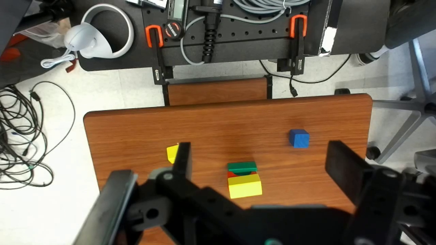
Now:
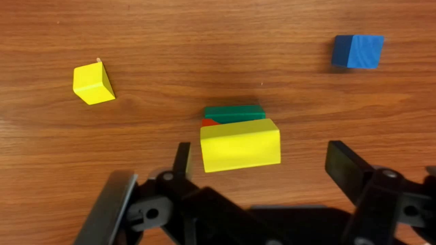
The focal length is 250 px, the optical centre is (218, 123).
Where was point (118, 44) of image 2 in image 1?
[187, 136]
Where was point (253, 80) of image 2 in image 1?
[251, 150]
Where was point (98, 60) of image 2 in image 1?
[177, 144]
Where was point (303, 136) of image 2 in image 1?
[278, 175]
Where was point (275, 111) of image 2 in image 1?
[262, 164]
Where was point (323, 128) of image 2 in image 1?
[288, 171]
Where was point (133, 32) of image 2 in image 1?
[194, 131]
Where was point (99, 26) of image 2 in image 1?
[179, 129]
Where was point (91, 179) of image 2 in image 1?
hidden
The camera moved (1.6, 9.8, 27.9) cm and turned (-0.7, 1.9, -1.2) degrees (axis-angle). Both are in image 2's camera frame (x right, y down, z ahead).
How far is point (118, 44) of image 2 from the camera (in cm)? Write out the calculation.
Same point in image 1: (187, 136)
Lens distortion: small
Without the rotation = (187, 136) rotated by (0.7, -1.9, 1.2) degrees = (178, 132)
Disparity in y = 132 − 44 = 88 px
Pixels from centre = 132 − 123 = 9 px
Depth = (focal length × move down − pixels from centre × move ahead) / disparity = (250 × 9.8 − 9 × 27.9) / 88 = (2450 − 251.1) / 88 = 2198.9 / 88 = 25.0 cm
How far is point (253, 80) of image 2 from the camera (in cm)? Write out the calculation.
Same point in image 1: (251, 150)
Lens distortion: small
Without the rotation = (251, 150) rotated by (0.7, -1.9, 1.2) degrees = (242, 147)
Disparity in y = 147 − 80 = 67 px
Pixels from centre = 147 − 123 = 24 px
Depth = (focal length × move down − pixels from centre × move ahead) / disparity = (250 × 9.8 − 24 × 27.9) / 67 = (2450 − 669.6) / 67 = 1780.4 / 67 = 26.6 cm
